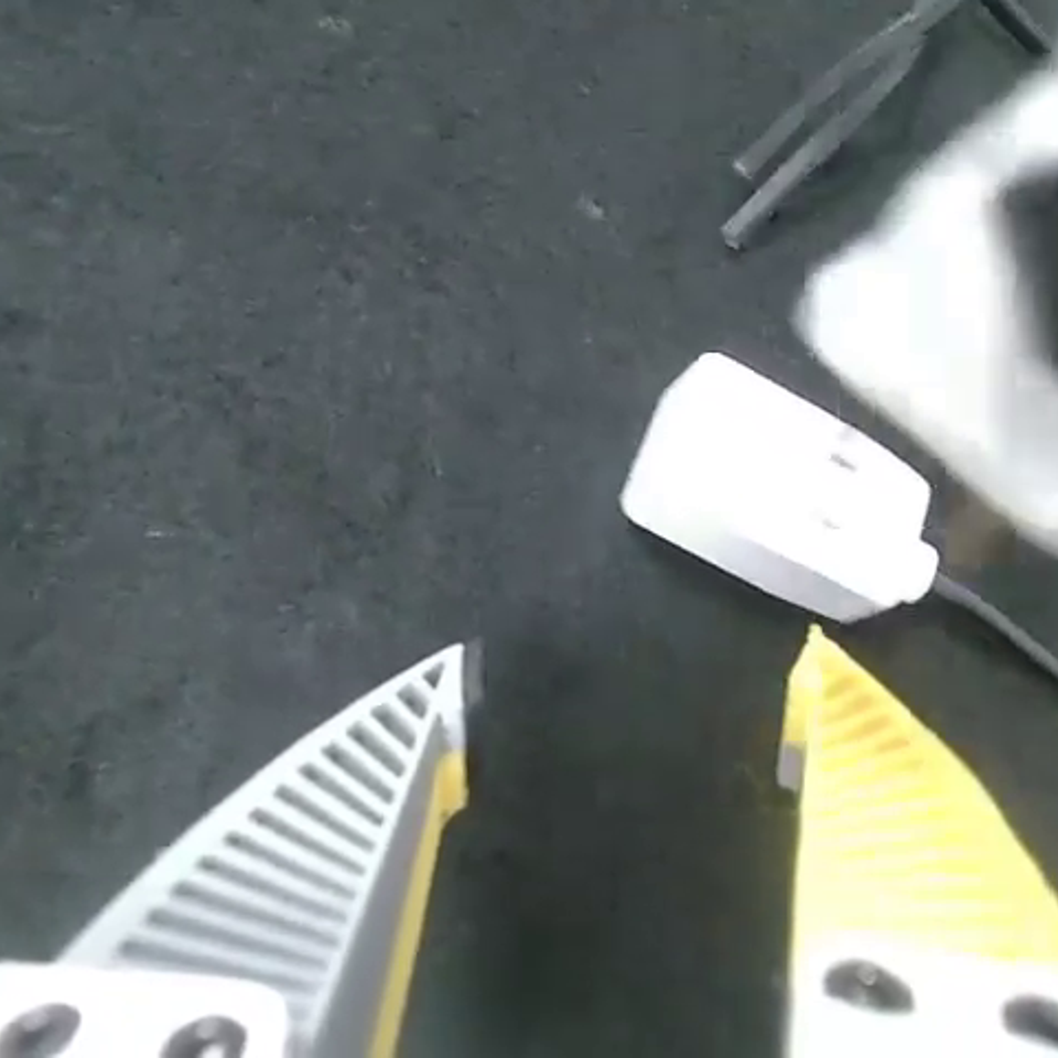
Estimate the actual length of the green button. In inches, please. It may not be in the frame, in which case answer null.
null
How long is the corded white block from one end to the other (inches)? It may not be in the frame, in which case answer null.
2.3 inches
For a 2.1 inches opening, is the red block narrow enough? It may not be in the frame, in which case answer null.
null
